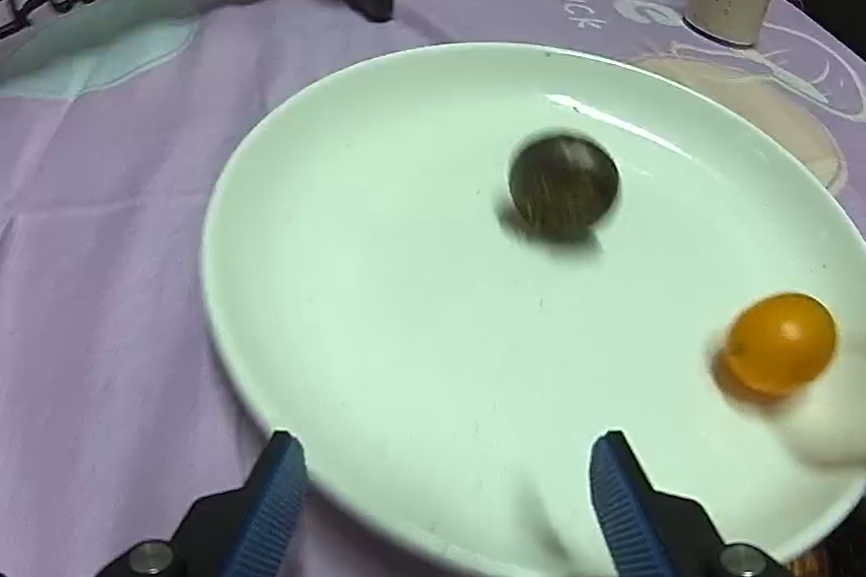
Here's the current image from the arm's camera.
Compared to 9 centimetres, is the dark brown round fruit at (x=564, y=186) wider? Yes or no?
no
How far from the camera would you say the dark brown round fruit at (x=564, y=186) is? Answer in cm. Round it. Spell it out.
twenty-two centimetres
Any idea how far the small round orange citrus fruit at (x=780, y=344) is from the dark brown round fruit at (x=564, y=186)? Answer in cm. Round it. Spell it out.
ten centimetres
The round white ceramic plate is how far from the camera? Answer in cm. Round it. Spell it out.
twenty-one centimetres
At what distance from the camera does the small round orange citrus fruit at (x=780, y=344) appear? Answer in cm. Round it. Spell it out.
seventeen centimetres
